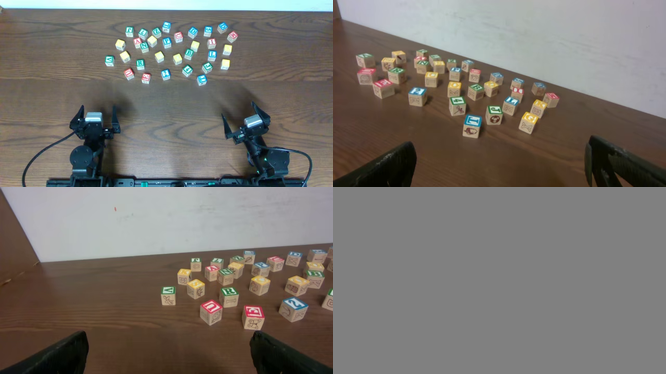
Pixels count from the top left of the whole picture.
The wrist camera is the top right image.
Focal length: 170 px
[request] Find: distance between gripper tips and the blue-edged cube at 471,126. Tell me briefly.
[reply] I estimate 8.7 inches.
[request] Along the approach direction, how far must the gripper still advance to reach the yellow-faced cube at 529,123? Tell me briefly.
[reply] Still 8.9 inches.
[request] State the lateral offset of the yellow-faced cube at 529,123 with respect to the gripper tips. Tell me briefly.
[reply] For the yellow-faced cube at 529,123: 2.5 inches right.
